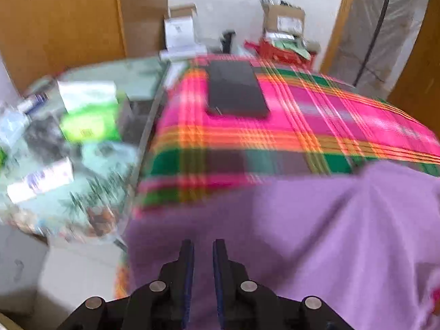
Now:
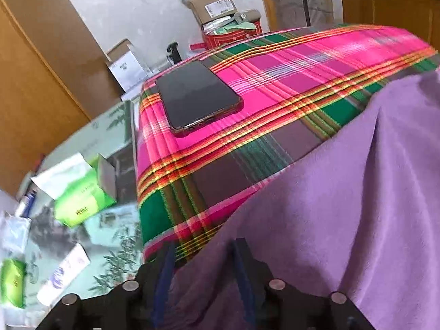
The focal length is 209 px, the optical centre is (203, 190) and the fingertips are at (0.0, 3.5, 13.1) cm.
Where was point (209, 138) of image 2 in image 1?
[232, 130]
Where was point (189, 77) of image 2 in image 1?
[235, 72]
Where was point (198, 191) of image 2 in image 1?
[208, 163]
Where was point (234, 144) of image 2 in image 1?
[248, 145]
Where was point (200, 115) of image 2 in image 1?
[232, 108]
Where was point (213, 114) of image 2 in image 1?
[242, 113]
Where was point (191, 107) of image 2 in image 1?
[226, 96]
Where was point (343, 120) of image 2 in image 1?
[335, 169]
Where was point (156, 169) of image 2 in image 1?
[184, 130]
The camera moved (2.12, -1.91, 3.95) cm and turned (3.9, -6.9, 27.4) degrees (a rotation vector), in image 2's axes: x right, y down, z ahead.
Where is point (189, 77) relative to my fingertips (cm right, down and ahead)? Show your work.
Match in image 1: (235, 72)
Lens distortion: too large to triangulate
Depth ≈ 24.9 cm
Right of the camera ≈ -1.9 cm
Down from the camera ≈ -15.0 cm
Offset = (right, down, depth) - fingertips = (-1.9, -15.0, 24.9) - (0.0, 3.5, 13.1) = (-1.9, -18.5, 11.8) cm
Is that point where the fingertips would close? no
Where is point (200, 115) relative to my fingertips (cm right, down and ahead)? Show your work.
Match in image 1: (232, 108)
Lens distortion: small
Corrected for the turn = (232, 108) rotated by (-3.9, 6.9, -27.4) degrees = (219, 113)
Disparity in x = 219 - 200 = 19 px
Pixels from centre = 219 - 203 = 16 px
Depth = (focal length * move right - pixels from centre * move ahead) / disparity = (209 * 2.12 - 16 * 3.95) / 19 = (443.08 - 63.2) / 19 = 379.88 / 19 = 20.0 cm
Right of the camera ≈ -0.4 cm
Down from the camera ≈ -7.5 cm
Offset = (right, down, depth) - fingertips = (-0.4, -7.5, 20.0) - (0.0, 3.5, 13.1) = (-0.4, -11.0, 6.9) cm
Is that point where the fingertips would close? no
